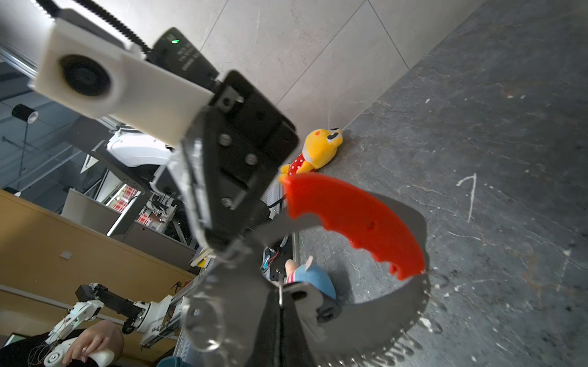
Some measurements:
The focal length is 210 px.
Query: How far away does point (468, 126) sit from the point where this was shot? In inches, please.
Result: 12.7 in
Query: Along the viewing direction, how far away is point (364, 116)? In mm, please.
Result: 560 mm
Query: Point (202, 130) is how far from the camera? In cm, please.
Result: 11.7 cm
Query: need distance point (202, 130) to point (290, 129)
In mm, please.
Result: 61 mm
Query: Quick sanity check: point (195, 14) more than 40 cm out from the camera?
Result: yes
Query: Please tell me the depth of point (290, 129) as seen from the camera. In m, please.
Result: 0.150 m
